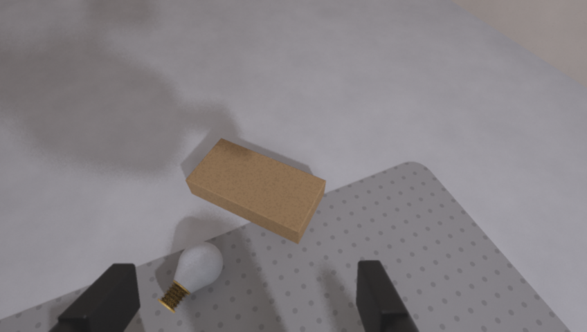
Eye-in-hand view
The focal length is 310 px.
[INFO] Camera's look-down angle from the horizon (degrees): 53
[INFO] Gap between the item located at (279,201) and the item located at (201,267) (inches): 1.5
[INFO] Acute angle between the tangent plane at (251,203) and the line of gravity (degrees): 90
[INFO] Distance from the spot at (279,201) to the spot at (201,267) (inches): 3.2
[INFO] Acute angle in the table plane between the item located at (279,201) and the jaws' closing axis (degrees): 27
